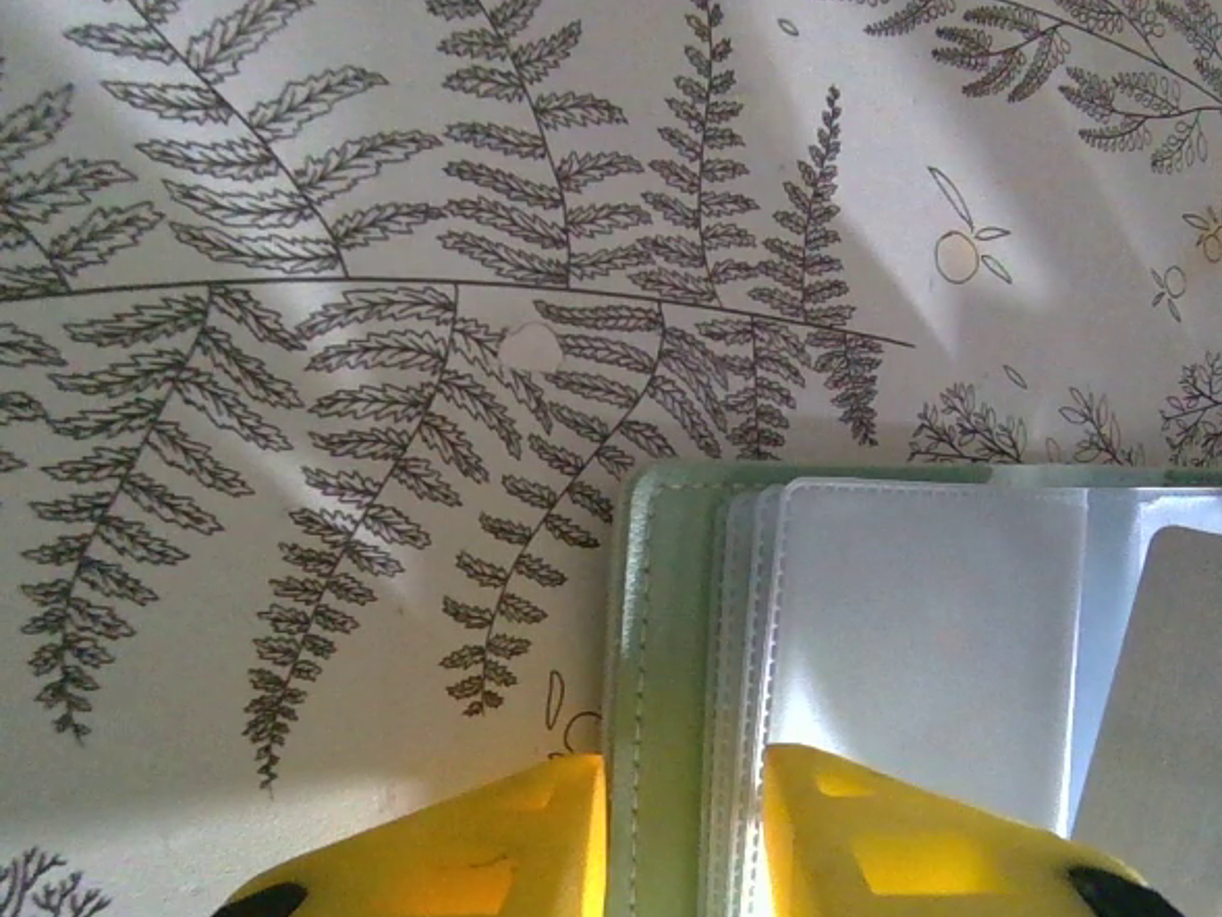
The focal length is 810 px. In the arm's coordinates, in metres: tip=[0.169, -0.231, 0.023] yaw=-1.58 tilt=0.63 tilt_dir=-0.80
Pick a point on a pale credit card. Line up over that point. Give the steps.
Pale credit card: pixel (1206, 791)
Spot straight below the gripper: (677, 782)
Offset right in the picture ≈ 0.074 m
Offset up in the picture ≈ -0.009 m
Picture right, in the arm's axes = (cos(yaw), sin(yaw)) = (cos(-1.58), sin(-1.58)) = (-0.009, -1.000)
Picture up, in the arm's axes = (-sin(yaw), cos(yaw)) = (1.000, -0.009)
Move = offset right * picture right + offset up * picture up = 0.074 * (-0.009, -1.000) + (-0.009) * (1.000, -0.009) = (-0.010, -0.074) m
Goal = tip + move = (0.169, -0.231) + (-0.010, -0.074) = (0.159, -0.305) m
Distance to move = sqrt((-0.010)^2 + (-0.074)^2) = 0.075 m
Lined up already (within 0.02 m)? 0.075 >= 0.02, so no
